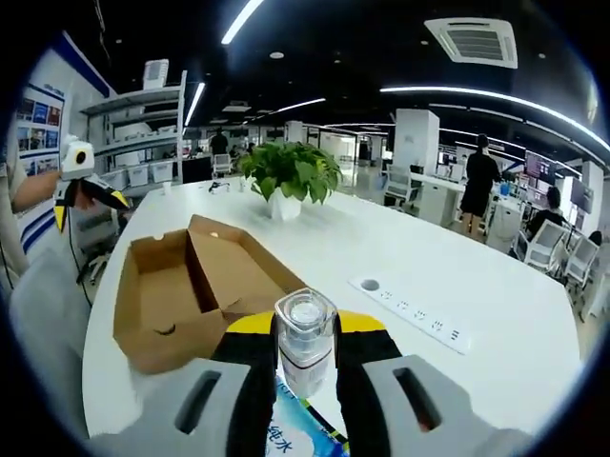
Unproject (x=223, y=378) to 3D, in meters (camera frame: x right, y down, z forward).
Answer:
(-0.026, 0.049, 0.046)

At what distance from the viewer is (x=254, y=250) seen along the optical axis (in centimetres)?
46.0

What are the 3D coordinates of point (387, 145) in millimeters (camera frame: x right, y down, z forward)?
(2314, -2272, 5065)

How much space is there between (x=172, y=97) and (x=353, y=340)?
285.3 centimetres

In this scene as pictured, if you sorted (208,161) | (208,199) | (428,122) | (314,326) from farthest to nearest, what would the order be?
(428,122)
(208,161)
(208,199)
(314,326)

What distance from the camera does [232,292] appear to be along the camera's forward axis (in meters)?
0.264

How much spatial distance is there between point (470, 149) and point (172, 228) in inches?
274.22

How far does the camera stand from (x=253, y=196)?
106.9cm

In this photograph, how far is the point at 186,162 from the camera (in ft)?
7.755

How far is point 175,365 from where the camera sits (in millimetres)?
176

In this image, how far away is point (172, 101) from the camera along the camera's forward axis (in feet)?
6.103

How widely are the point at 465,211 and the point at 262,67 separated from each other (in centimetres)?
405.5

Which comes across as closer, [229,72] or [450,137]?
[229,72]

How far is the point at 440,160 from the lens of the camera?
478.3 centimetres

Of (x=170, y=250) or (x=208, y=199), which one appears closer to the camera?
(x=170, y=250)

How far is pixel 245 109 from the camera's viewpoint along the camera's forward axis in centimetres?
514.3

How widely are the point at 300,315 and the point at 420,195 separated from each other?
11.325 feet
